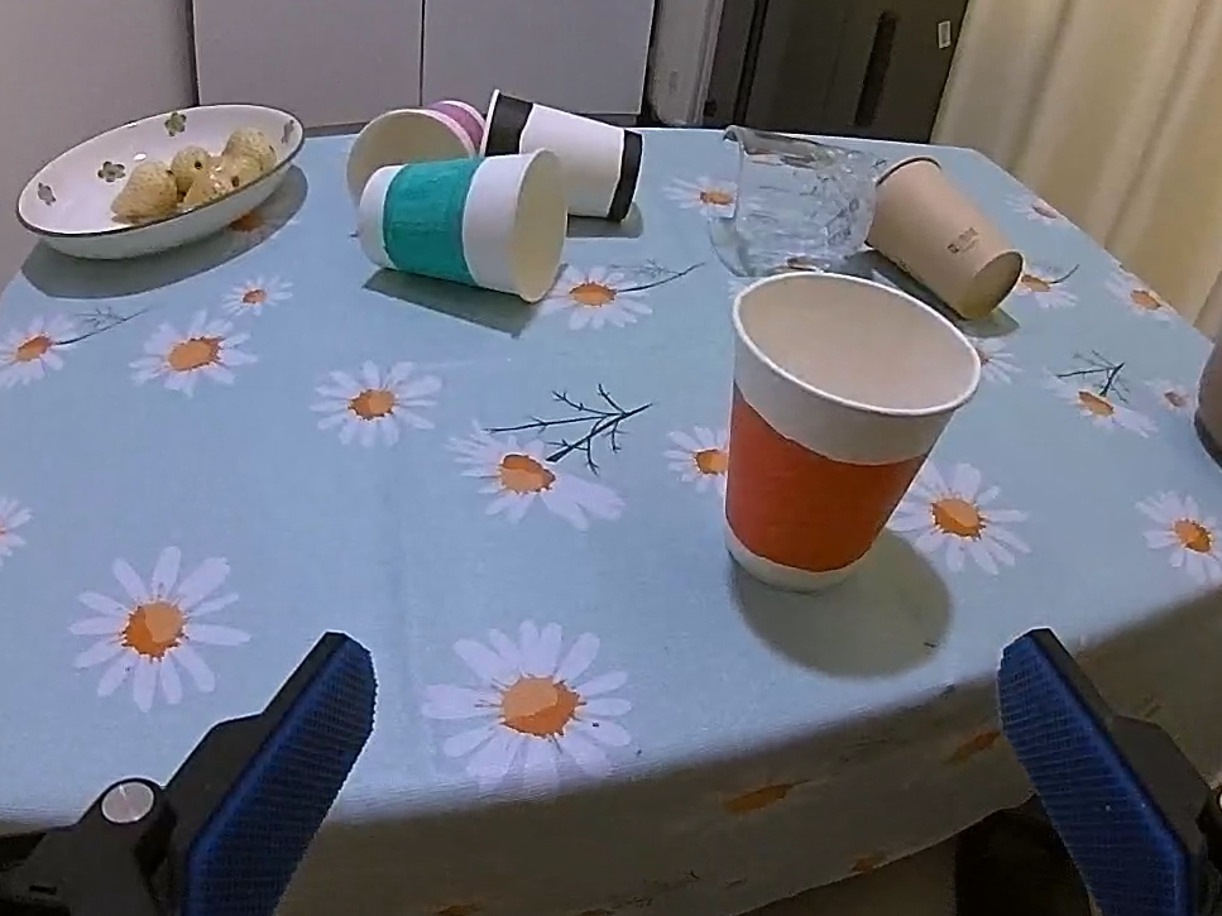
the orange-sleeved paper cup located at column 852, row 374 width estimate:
6.2 cm.
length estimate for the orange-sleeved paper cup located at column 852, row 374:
10.0 cm.
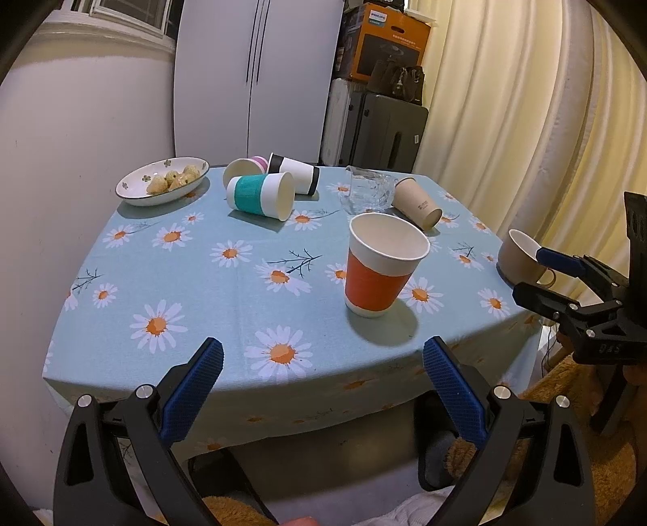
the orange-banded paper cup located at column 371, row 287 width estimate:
6.3 cm.
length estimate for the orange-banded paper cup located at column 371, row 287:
10.1 cm.
